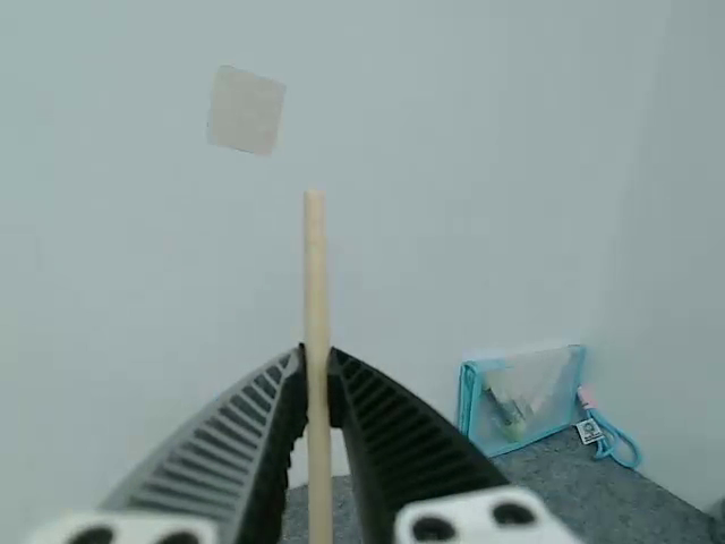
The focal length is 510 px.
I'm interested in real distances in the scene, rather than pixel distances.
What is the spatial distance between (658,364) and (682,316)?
62mm

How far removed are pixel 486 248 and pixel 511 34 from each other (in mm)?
211

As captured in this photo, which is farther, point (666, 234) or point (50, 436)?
point (666, 234)

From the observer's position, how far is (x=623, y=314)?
2.088 ft

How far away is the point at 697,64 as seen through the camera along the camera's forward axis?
57.5 cm

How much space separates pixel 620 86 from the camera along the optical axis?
0.581 metres

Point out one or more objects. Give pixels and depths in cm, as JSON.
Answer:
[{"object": "blue pouch", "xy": [521, 396], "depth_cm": 62.6}]

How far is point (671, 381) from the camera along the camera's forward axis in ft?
1.956

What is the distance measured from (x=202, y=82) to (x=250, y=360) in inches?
9.29

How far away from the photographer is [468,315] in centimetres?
57.7

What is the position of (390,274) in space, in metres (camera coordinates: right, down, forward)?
(0.038, 0.008, 0.504)

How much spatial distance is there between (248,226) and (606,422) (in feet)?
1.719

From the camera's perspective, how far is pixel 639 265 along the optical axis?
2.044 ft

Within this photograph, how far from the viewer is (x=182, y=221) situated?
389mm

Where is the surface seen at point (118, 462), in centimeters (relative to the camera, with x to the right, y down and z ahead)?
(-19.4, 16.3, 43.0)

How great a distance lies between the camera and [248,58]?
372 millimetres
